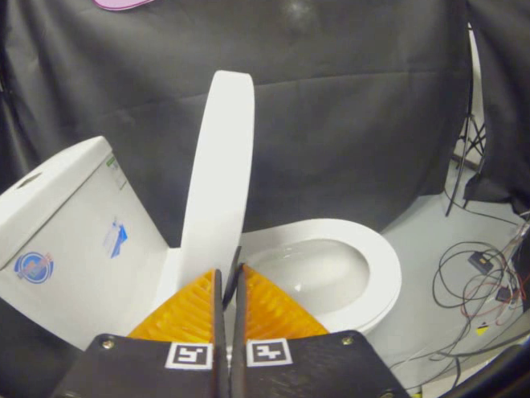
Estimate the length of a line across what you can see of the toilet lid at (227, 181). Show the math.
True size: about 3.0 cm
Edges: (191, 176), (248, 184)
Size in pixels = sqrt((248 - 191)^2 + (184 - 176)^2) = 58 px
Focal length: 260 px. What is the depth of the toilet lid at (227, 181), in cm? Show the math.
Distance = focal length * true size / size in pixels = 260 * 3.0 / 58 = 13.4 cm
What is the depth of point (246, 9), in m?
0.56
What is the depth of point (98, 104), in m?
0.67
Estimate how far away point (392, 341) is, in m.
0.50
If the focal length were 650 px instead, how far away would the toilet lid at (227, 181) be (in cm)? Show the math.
Distance = focal length * true size / size in pixels = 650 * 3.0 / 58 = 33.6 cm
